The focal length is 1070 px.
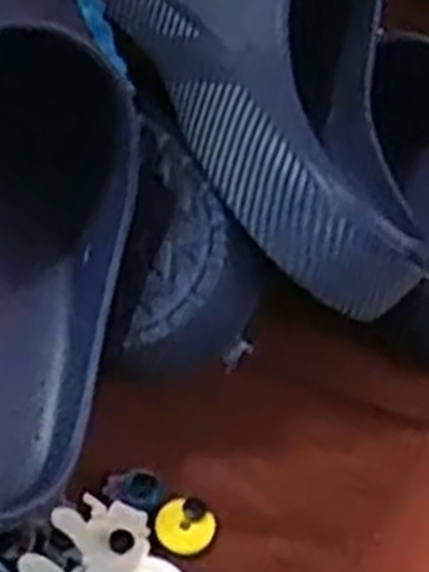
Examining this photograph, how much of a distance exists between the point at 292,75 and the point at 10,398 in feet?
0.551

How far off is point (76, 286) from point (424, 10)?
443 millimetres

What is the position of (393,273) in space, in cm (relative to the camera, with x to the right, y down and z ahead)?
(6.8, -0.5, 40.7)

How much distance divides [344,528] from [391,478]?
0.036 metres

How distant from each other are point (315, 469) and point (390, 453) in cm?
3.7

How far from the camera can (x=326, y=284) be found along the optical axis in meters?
0.406

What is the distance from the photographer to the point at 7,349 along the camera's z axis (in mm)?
393

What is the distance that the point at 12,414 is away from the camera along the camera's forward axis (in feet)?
1.257

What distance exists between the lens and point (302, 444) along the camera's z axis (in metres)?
0.486

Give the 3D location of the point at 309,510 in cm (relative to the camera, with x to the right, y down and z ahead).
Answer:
(4.1, 9.8, 46.6)

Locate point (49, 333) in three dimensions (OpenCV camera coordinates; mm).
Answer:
(-62, 18, 398)

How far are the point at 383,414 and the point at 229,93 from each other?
17.4cm

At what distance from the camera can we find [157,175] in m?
0.442

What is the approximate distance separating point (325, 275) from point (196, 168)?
0.226 feet

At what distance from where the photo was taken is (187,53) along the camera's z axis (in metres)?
0.441

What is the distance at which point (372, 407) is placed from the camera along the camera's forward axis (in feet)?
1.658

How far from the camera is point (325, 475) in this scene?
479 mm

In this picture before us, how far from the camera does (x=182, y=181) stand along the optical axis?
0.429 meters
